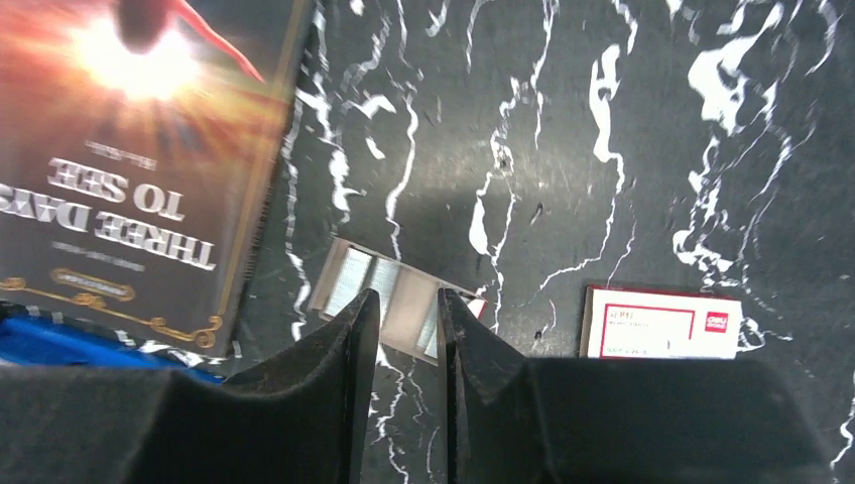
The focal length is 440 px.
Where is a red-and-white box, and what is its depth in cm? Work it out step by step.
Position in the image: (642, 323)
Endpoints: (584, 321), (738, 332)
Apparent size = √((738 - 584)² + (332 - 321)²) = 154 px
Actual size ≈ 7.1 cm
Distance from the camera = focal length × actual size / apparent size = 440 × 7.1 / 154 = 20.3 cm
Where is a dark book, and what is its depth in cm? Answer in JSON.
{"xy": [146, 83], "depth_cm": 20.4}
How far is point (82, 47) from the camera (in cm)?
20.1
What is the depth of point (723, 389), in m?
0.033
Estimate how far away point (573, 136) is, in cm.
20.8
